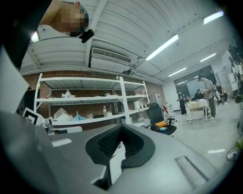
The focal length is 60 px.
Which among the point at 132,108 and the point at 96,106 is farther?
the point at 132,108

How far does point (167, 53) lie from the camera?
1.594 m

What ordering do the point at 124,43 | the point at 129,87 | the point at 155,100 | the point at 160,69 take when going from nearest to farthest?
1. the point at 124,43
2. the point at 129,87
3. the point at 155,100
4. the point at 160,69

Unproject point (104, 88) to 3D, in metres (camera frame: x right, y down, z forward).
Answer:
(-0.558, -0.240, 1.825)

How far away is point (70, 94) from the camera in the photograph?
1049 millimetres

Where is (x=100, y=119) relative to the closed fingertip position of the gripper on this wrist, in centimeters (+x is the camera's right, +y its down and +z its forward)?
(-39.8, 37.9, 89.2)

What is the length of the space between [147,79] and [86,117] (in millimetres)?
3129

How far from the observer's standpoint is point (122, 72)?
219.4 centimetres

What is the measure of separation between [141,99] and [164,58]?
2117 mm

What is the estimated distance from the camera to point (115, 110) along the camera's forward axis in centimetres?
180.3

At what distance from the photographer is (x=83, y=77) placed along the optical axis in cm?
101.6

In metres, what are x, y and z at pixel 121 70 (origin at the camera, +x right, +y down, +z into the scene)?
(-0.015, -0.986, 2.072)

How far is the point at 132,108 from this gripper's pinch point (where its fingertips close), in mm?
2231

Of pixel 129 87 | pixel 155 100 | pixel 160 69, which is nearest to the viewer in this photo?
pixel 129 87

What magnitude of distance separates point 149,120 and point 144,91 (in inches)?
38.12

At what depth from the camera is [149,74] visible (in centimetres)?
320.6

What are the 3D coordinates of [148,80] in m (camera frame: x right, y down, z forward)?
(1.594, -0.908, 3.165)

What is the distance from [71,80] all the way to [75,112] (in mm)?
856

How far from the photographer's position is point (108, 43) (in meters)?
1.228

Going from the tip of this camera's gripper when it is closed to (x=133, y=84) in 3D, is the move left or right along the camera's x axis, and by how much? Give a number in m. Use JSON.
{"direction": "right", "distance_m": 0.365}

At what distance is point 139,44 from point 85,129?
113.63 inches

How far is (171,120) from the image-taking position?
1140 millimetres

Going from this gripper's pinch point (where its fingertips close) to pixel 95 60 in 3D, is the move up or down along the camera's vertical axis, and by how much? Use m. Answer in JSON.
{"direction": "up", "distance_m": 1.073}

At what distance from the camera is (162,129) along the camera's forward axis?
1.082m

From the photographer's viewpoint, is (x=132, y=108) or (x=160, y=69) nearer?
(x=132, y=108)

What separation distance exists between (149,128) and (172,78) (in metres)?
4.196
